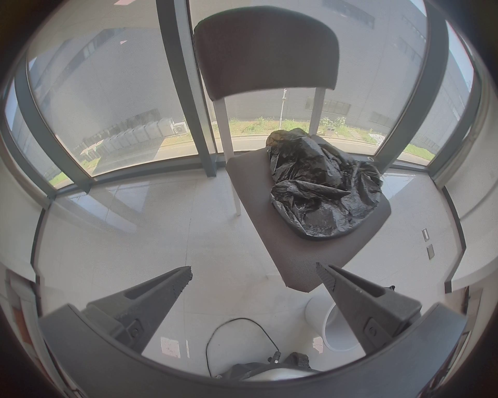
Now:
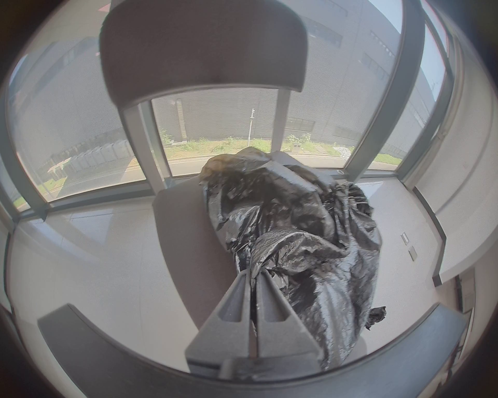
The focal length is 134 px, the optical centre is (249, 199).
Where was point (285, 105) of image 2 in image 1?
[323, 98]
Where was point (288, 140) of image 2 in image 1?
[322, 123]
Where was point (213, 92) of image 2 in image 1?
hidden
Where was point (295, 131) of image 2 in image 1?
[329, 113]
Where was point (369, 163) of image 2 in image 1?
[399, 153]
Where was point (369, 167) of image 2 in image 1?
[401, 158]
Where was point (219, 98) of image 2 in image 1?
hidden
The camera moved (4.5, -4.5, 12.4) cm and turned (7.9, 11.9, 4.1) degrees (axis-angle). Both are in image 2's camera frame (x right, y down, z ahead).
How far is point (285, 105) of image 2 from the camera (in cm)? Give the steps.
Same point in image 1: (323, 98)
Lens distortion: too large to triangulate
Depth ≈ 31.4 cm
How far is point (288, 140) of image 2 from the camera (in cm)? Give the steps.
Same point in image 1: (322, 123)
Lens distortion: too large to triangulate
Depth ≈ 77.6 cm
